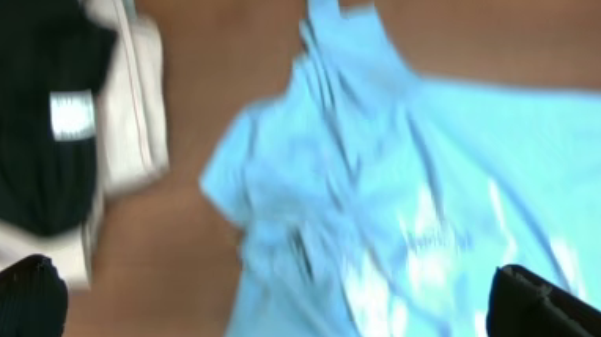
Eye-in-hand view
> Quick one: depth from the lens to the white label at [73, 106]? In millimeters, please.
The white label at [73, 106] sits about 397 mm away.
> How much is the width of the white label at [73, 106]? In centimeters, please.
Around 3 cm, I'd say.
